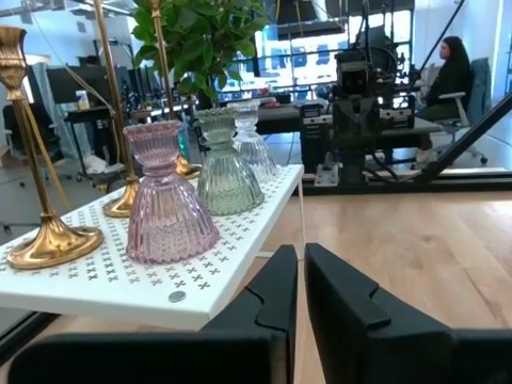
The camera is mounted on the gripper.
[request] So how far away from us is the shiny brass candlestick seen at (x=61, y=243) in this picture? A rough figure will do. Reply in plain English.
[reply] 0.25m from the camera.
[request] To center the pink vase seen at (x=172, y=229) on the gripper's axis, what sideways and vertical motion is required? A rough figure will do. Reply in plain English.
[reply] In the gripper's own frame, pointing the fingers straight at the pink vase seen at (x=172, y=229) calls for a shift of 0.07m to the left and 0.05m down.
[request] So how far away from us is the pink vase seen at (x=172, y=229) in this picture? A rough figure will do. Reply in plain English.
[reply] 0.23m from the camera.
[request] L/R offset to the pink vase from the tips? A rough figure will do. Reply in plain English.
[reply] Roughly 0.07m to the left.
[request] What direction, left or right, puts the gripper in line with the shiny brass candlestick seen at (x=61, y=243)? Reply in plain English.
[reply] Hmm, left.
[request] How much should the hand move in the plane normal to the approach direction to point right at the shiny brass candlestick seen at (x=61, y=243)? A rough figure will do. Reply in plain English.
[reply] It's 0.16m to the left and 0.06m down in the gripper's frame.
